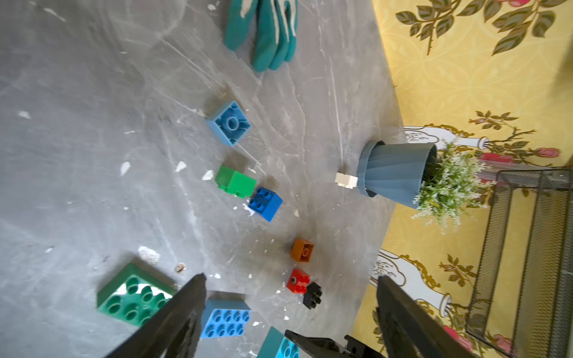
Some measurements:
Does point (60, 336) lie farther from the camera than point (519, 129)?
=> nope
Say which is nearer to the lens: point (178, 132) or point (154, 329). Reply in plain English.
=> It's point (154, 329).
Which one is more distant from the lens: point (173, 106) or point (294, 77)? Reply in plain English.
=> Looks like point (294, 77).
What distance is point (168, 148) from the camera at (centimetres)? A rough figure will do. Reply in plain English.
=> The camera is 19 centimetres from point (168, 148).
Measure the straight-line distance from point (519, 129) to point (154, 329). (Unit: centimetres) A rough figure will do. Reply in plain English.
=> They're about 80 centimetres apart.
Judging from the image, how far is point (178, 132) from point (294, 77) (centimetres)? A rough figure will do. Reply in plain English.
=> Straight line: 17 centimetres.
